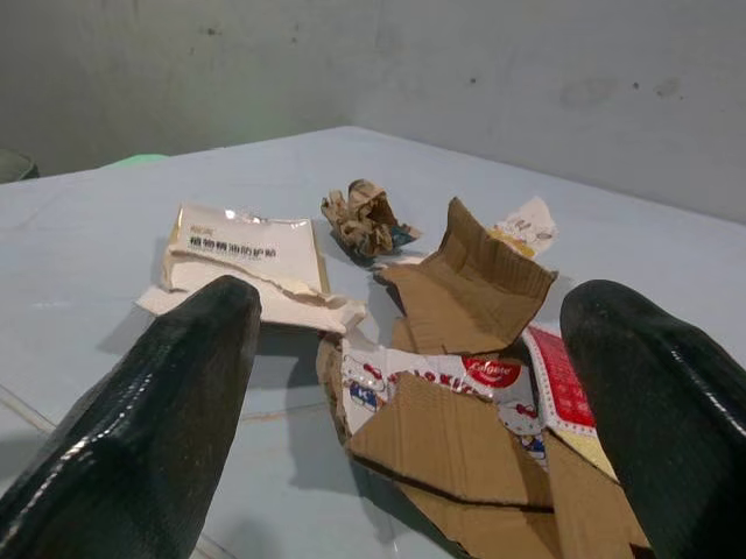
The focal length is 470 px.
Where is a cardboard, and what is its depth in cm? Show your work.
Location: (472, 296)
Edges: (415, 348), (498, 240)
Span in the image = √((498 - 415)² + (348 - 240)²) = 136 px
Real span ≈ 8.4 cm
Distance from the camera = focal length × real span / span in the image = 470 × 8.4 / 136 = 29.0 cm
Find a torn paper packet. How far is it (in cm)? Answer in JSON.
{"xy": [213, 243], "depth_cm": 33.0}
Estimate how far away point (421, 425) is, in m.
0.212
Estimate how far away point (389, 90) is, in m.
0.875
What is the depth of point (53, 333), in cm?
25.6
